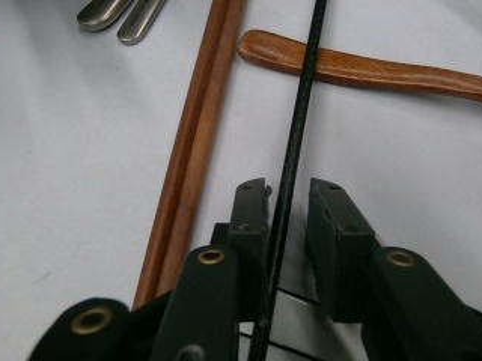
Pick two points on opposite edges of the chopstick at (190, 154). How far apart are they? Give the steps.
True size: about 1.3 cm
Edge pixels: (174, 150), (208, 159)
Size in the image = sqrt((208 - 174)^2 + (159 - 150)^2) = 35 px
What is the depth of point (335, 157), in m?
0.122
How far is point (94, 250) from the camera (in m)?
0.116
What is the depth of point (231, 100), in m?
0.139
